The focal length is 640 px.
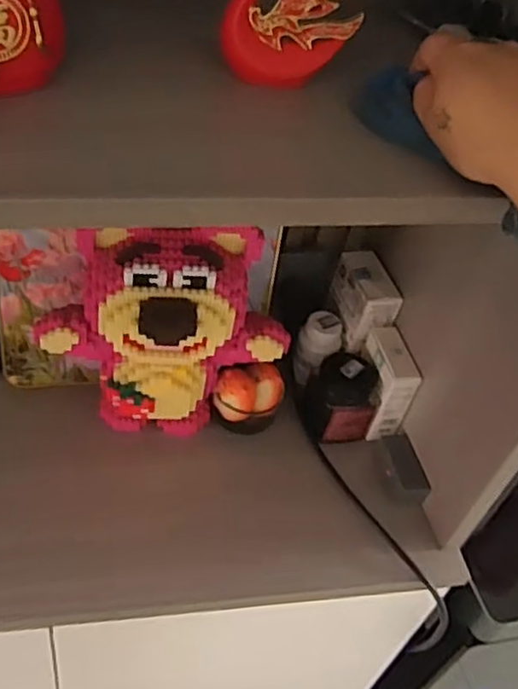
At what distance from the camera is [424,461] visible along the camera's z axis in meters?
0.72

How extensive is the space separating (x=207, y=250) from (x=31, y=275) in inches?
8.01

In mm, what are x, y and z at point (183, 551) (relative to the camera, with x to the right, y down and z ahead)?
(-89, 227, 760)

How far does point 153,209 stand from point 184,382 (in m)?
0.35

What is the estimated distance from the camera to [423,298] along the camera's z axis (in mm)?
688

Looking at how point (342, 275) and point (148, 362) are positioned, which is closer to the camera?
point (148, 362)

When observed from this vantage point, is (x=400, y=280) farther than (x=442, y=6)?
Yes

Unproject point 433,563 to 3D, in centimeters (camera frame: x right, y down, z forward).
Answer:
(16.3, 20.5, 68.9)

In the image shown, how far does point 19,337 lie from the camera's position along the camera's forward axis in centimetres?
67.2

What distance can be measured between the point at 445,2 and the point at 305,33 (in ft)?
0.46

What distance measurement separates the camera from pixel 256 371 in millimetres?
698

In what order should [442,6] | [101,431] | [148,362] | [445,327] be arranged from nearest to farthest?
[442,6] → [148,362] → [445,327] → [101,431]

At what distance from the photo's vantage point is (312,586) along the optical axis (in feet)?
2.43

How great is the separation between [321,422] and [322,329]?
4.02 inches

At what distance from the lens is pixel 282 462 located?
2.476ft

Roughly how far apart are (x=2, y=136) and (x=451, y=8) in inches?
13.20

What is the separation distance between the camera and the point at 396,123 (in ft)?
1.19

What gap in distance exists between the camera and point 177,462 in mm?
764

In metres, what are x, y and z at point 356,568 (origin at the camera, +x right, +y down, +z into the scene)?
(0.094, 0.226, 0.728)

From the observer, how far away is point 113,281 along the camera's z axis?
0.53 meters

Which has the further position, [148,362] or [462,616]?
[462,616]

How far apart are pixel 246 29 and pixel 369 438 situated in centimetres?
48.9

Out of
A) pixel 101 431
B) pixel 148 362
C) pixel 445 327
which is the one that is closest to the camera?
pixel 148 362
